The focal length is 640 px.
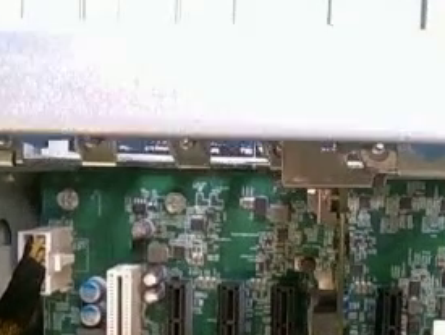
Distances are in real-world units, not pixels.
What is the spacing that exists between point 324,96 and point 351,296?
164 mm

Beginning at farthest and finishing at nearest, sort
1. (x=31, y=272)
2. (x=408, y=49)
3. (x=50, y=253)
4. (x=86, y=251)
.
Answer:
(x=86, y=251)
(x=50, y=253)
(x=31, y=272)
(x=408, y=49)

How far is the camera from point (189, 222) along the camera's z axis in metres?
0.250

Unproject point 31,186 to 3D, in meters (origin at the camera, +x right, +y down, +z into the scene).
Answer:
(-0.075, 0.008, 0.263)

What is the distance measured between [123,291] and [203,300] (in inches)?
1.21

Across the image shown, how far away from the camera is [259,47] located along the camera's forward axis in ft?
0.308

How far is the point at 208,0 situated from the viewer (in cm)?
26.5

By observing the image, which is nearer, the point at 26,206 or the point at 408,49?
the point at 408,49

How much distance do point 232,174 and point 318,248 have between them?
0.144 feet

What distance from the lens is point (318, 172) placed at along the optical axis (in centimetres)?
13.6

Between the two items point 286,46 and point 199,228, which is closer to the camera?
point 286,46

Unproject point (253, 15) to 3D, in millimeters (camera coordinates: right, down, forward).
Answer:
(13, -61, 264)

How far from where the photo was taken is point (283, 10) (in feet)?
0.863

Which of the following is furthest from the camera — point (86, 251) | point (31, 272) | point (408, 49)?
point (86, 251)

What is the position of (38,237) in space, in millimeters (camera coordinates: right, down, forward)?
(-65, 25, 234)

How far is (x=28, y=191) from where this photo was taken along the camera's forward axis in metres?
0.262

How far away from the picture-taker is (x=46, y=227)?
257 millimetres

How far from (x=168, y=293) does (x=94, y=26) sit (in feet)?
0.531

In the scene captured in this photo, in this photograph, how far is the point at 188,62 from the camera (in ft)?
0.313

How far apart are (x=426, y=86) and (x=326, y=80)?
0.048ft

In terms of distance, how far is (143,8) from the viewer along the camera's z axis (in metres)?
0.268

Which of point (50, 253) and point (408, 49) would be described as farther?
point (50, 253)

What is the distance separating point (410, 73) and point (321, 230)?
0.158m
